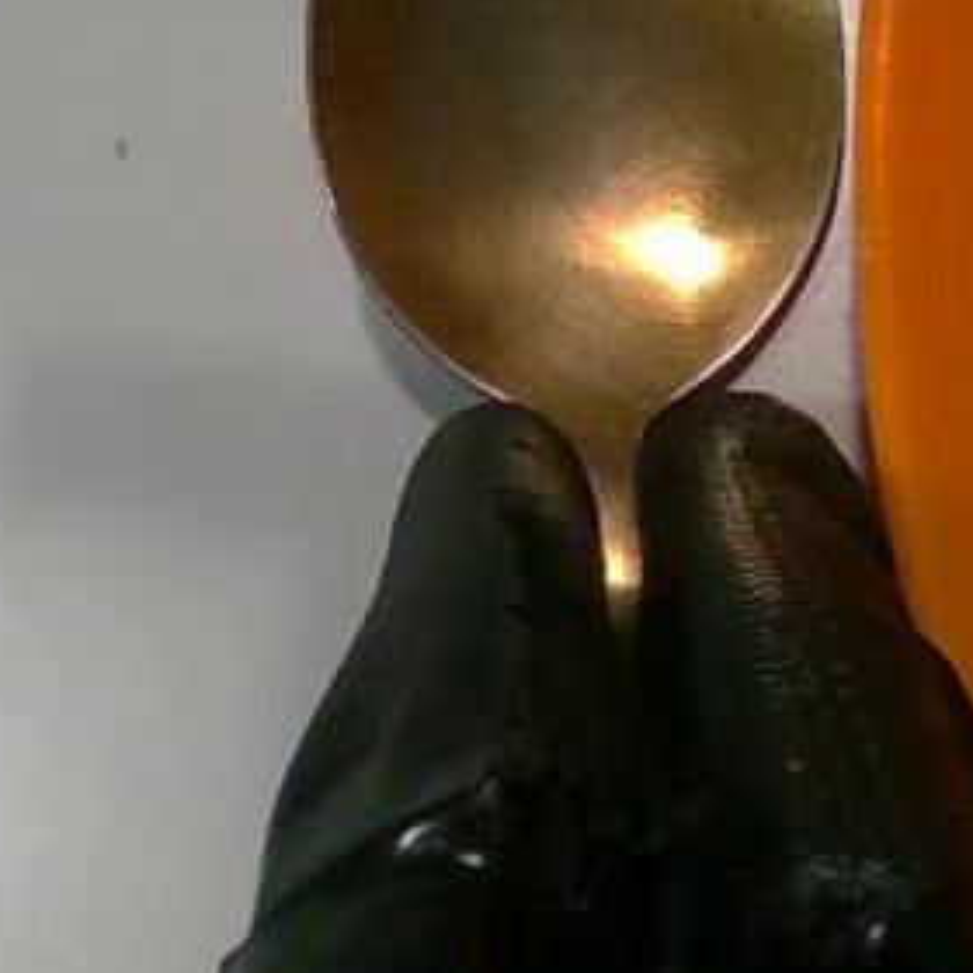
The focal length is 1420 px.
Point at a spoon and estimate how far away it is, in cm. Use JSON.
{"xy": [578, 39], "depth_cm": 10.9}
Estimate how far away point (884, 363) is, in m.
0.101
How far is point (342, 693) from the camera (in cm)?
6.9
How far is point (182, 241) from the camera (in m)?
0.108
